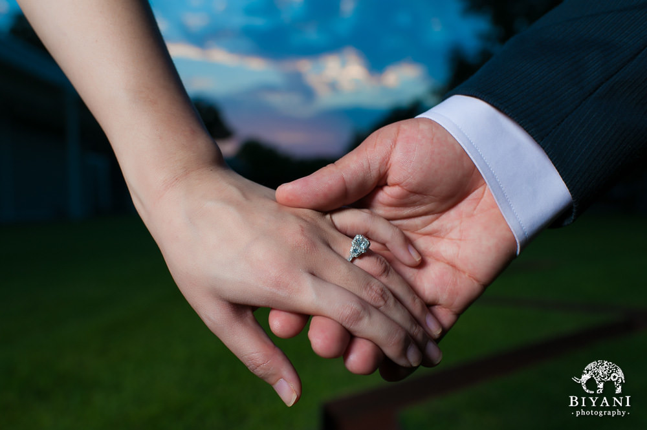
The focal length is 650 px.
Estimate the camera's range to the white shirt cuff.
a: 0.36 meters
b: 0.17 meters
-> a
